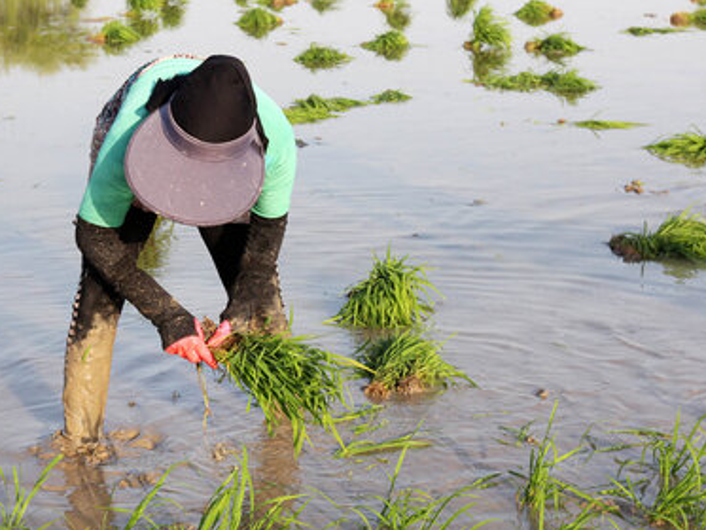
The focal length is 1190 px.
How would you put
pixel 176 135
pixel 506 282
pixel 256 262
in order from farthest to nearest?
pixel 506 282 > pixel 256 262 > pixel 176 135

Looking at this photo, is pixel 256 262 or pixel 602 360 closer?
pixel 256 262

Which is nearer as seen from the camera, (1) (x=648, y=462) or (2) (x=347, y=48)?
(1) (x=648, y=462)

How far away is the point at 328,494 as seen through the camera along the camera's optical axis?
14.8ft

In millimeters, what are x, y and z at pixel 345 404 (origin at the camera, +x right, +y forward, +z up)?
(-31, 4874, -573)

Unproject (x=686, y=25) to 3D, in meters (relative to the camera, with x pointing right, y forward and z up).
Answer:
(4.66, 17.06, 3.35)

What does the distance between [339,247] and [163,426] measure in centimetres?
280

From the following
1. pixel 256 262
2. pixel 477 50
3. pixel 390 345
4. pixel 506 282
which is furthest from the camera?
pixel 477 50

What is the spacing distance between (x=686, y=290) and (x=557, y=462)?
2.51m

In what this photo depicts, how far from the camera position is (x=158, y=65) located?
4.21 metres

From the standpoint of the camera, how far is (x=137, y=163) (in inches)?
143

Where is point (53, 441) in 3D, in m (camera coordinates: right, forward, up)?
(-1.27, 4.97, -0.75)

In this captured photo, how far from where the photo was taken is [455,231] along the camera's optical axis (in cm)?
800

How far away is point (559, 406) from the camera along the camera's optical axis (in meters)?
5.25

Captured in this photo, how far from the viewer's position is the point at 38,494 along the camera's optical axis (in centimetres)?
458

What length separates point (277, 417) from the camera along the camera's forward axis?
16.4 feet

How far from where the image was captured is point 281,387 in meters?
4.60

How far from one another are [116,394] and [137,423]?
1.13ft

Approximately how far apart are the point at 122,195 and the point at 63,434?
144 centimetres

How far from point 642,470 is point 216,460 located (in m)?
1.70

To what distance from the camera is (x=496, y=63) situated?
47.8 ft

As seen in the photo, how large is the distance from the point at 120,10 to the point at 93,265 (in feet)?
54.1

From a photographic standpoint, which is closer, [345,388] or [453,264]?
[345,388]
